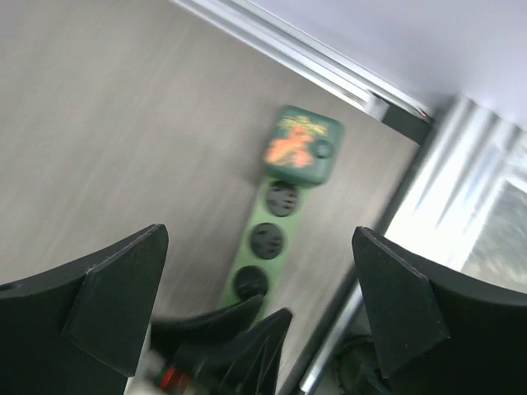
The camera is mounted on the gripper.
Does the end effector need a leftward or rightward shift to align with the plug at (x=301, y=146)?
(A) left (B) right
(B) right
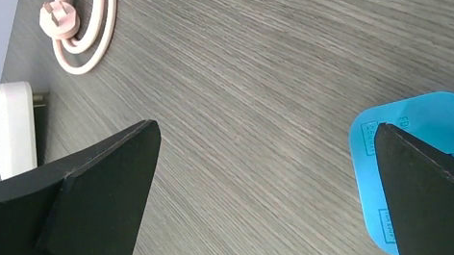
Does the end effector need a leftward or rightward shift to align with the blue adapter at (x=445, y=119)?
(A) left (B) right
(B) right
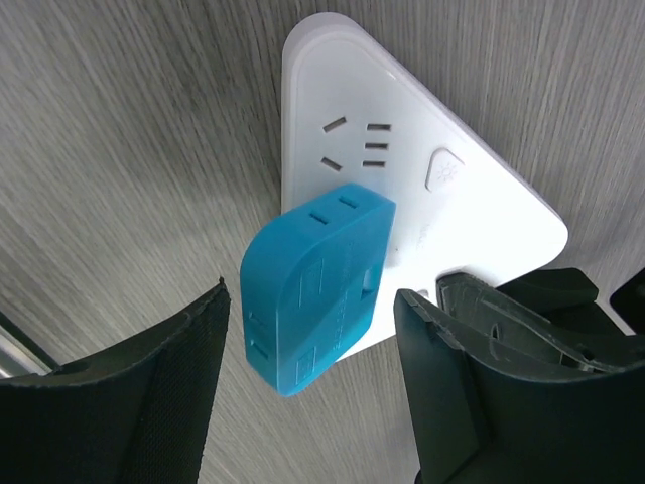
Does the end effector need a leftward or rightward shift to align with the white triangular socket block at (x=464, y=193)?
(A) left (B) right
(B) right
